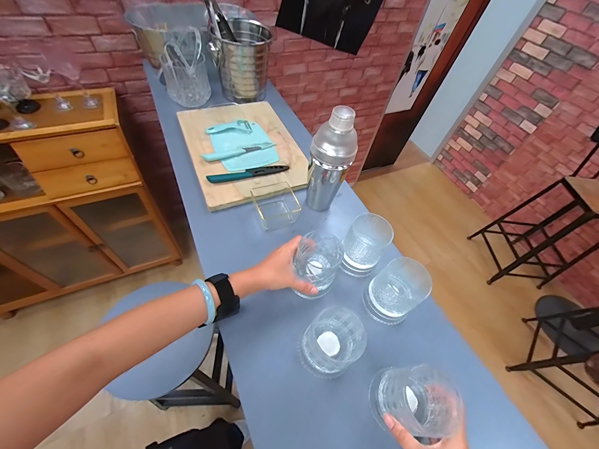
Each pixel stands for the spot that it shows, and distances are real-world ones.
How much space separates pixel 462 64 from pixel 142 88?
7.140ft

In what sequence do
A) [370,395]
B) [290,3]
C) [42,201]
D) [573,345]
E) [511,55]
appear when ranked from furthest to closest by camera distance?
[511,55] > [573,345] > [290,3] > [42,201] > [370,395]

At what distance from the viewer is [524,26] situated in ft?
5.265

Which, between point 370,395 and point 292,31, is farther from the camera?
point 292,31

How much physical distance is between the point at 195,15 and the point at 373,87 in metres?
0.960

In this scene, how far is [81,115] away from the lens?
0.767 m

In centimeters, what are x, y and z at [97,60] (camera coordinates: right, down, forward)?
(-64.7, -52.6, 82.2)

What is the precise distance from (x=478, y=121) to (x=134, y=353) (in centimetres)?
253.6

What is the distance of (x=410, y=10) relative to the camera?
121.0 centimetres

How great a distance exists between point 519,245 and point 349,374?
2.157 meters

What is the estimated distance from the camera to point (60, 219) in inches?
34.42

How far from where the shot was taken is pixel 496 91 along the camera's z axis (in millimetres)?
1856

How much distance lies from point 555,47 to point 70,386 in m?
2.460

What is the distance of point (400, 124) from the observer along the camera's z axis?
74.41 inches

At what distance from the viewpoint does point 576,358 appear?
3.990 feet

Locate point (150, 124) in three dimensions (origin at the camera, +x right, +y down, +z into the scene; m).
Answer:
(-0.607, -0.407, 1.046)

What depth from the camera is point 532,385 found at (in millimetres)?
1438

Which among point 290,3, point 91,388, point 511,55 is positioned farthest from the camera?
point 511,55

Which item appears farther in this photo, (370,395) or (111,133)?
(111,133)

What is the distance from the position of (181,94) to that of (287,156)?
0.374 m

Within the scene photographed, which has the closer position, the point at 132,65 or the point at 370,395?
the point at 370,395

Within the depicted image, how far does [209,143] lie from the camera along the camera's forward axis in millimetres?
675

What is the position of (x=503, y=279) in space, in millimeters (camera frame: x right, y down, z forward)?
(1354, 364, 1708)
